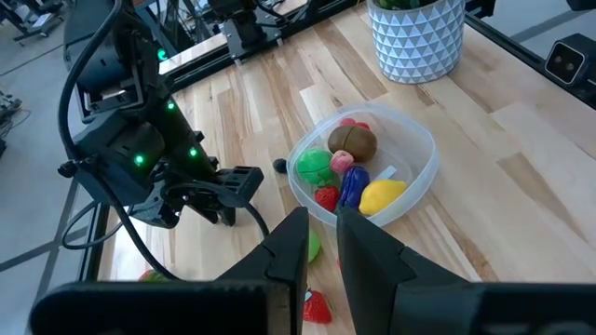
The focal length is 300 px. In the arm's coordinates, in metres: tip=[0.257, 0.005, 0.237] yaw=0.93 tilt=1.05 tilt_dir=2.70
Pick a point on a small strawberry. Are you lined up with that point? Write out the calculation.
Small strawberry: at (318, 314)
Going straight down, the gripper lands: below the image
Gap right in the image: about -0.075 m
Gap up in the image: about 0.024 m
Image right, in the arm's axes = (cos(yaw), sin(yaw)) = (cos(0.93), sin(0.93)) = (0.598, 0.802)
Image up, in the arm's axes = (-sin(yaw), cos(yaw)) = (-0.802, 0.598)
Move = gap right * image right + gap up * image up = -0.075 * (0.598, 0.802) + 0.024 * (-0.802, 0.598) = (-0.064, -0.046) m
New position = tip + move = (0.257, 0.005) + (-0.064, -0.046) = (0.193, -0.041) m
Distance to move = sqrt((-0.064)^2 + (-0.046)^2) = 0.079 m
Lined up (within 0.02 m)? 0.079 >= 0.02, so no
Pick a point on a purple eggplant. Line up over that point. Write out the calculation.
Purple eggplant: at (357, 180)
Going straight down, the gripper lands: below the image
Gap right in the image: about -0.012 m
Gap up in the image: about 0.165 m
Image right, in the arm's axes = (cos(yaw), sin(yaw)) = (cos(0.93), sin(0.93)) = (0.598, 0.802)
Image up, in the arm's axes = (-sin(yaw), cos(yaw)) = (-0.802, 0.598)
Move = gap right * image right + gap up * image up = -0.012 * (0.598, 0.802) + 0.165 * (-0.802, 0.598) = (-0.140, 0.089) m
New position = tip + move = (0.257, 0.005) + (-0.140, 0.089) = (0.117, 0.094) m
Distance to move = sqrt((-0.140)^2 + 0.089^2) = 0.166 m
Lined up already (within 0.02 m)? 0.166 >= 0.02, so no
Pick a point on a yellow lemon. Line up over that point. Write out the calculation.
Yellow lemon: at (384, 191)
Going straight down, the gripper lands: below the image
Gap right in the image: about 0.017 m
Gap up in the image: about 0.134 m
Image right, in the arm's axes = (cos(yaw), sin(yaw)) = (cos(0.93), sin(0.93)) = (0.598, 0.802)
Image up, in the arm's axes = (-sin(yaw), cos(yaw)) = (-0.802, 0.598)
Move = gap right * image right + gap up * image up = 0.017 * (0.598, 0.802) + 0.134 * (-0.802, 0.598) = (-0.097, 0.094) m
New position = tip + move = (0.257, 0.005) + (-0.097, 0.094) = (0.160, 0.099) m
Distance to move = sqrt((-0.097)^2 + 0.094^2) = 0.135 m
Lined up already (within 0.02 m)? 0.135 >= 0.02, so no
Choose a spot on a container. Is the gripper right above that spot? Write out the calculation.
Container: at (406, 149)
Going straight down, the gripper lands: below the image
Gap right in the image: about 0.057 m
Gap up in the image: about 0.228 m
Image right, in the arm's axes = (cos(yaw), sin(yaw)) = (cos(0.93), sin(0.93)) = (0.598, 0.802)
Image up, in the arm's axes = (-sin(yaw), cos(yaw)) = (-0.802, 0.598)
Move = gap right * image right + gap up * image up = 0.057 * (0.598, 0.802) + 0.228 * (-0.802, 0.598) = (-0.149, 0.182) m
New position = tip + move = (0.257, 0.005) + (-0.149, 0.182) = (0.108, 0.187) m
Distance to move = sqrt((-0.149)^2 + 0.182^2) = 0.235 m
Lined up (within 0.02 m)? 0.235 >= 0.02, so no
